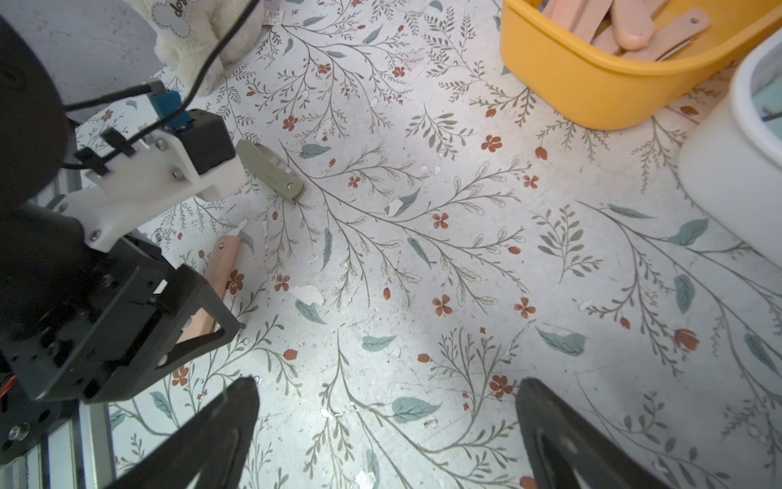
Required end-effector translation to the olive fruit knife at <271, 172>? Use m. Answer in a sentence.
To bring the fingertips to the olive fruit knife at <271, 172>, the gripper must move 0.116 metres left, 0.024 metres up and 0.203 metres forward.
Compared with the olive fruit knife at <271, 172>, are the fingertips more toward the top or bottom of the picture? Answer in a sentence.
The fingertips are closer to the bottom edge than the olive fruit knife at <271, 172>.
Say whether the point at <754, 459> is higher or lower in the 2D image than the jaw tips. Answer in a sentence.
In the 2D image, the point at <754, 459> appears lower than the jaw tips.
